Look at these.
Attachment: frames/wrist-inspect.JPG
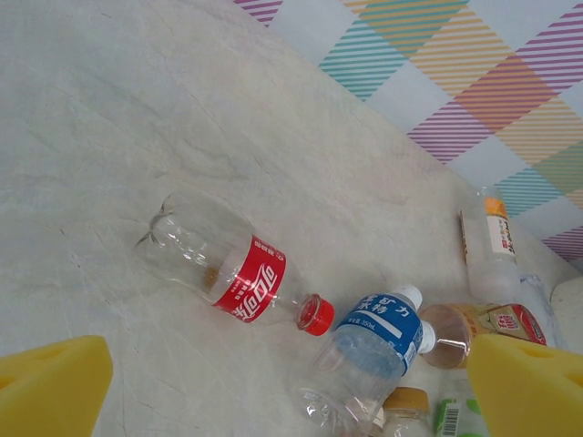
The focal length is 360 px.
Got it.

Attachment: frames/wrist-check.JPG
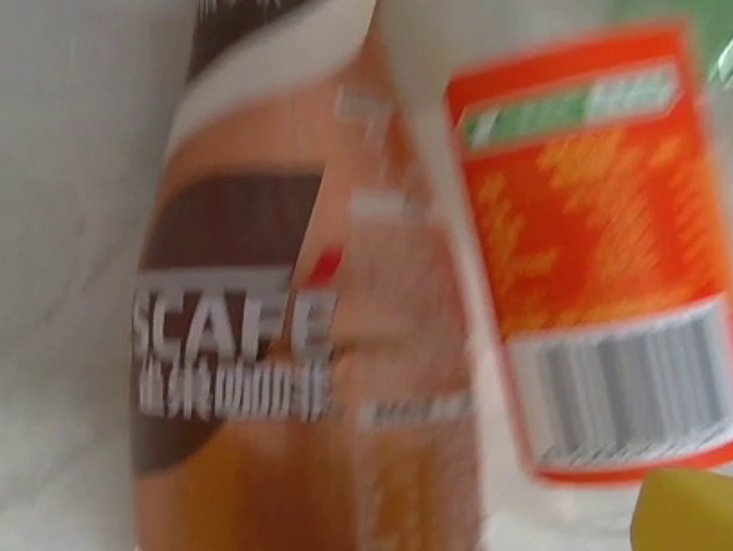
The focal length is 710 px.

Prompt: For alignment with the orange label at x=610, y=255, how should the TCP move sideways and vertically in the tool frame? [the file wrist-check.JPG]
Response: Translate 5.4cm right and 2.0cm up.

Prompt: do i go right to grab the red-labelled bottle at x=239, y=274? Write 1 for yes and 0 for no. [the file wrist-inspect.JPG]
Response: 0

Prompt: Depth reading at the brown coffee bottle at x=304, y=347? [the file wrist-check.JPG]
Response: 9.8cm.

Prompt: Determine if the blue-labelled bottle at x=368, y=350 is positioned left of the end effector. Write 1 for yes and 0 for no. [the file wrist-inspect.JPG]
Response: 0

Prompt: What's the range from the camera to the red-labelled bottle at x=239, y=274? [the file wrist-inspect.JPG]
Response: 24.5cm or so.

